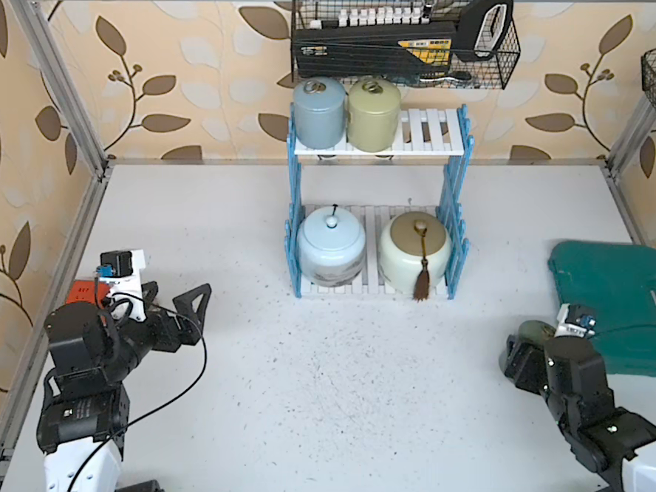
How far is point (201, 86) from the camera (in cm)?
111.0
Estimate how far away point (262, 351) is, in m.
0.949
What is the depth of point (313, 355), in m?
0.941
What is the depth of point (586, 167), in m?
1.240
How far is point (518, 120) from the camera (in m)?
1.183
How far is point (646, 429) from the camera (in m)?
0.617
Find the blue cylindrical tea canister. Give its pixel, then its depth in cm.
(320, 103), 81.2 cm
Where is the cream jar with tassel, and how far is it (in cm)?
(414, 244), 93.7 cm
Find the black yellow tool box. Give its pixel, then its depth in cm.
(395, 50), 84.0 cm
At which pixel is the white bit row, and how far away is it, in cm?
(385, 15), 84.4 cm
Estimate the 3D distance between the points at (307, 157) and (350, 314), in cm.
43.3
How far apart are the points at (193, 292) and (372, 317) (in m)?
0.380
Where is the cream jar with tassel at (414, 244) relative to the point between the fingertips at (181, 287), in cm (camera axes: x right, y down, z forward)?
36.3, -5.4, 14.5
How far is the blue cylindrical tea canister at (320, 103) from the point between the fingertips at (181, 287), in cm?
33.9
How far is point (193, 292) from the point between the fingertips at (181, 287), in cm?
7.1
